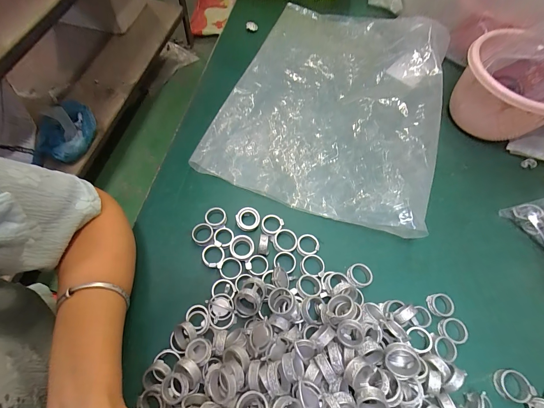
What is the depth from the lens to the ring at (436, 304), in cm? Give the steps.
Opposite edges: (427, 305), (454, 305)
Actual size across the view ≈ 3.0 cm
Size in pixels = 454 − 427 = 27 px
Focal length ≈ 270 px
Distance from the camera = focal length × actual size ÷ size in pixels = 270 × 3.0 ÷ 27 = 30.0 cm
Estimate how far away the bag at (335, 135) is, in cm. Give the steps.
Opposite edges: (188, 159), (431, 189)
Actual size across the view ≈ 35.7 cm
Size in pixels = √((431 − 188)² + (189 − 159)²) = 245 px
Distance from the camera = focal length × actual size ÷ size in pixels = 270 × 35.7 ÷ 245 = 39.3 cm
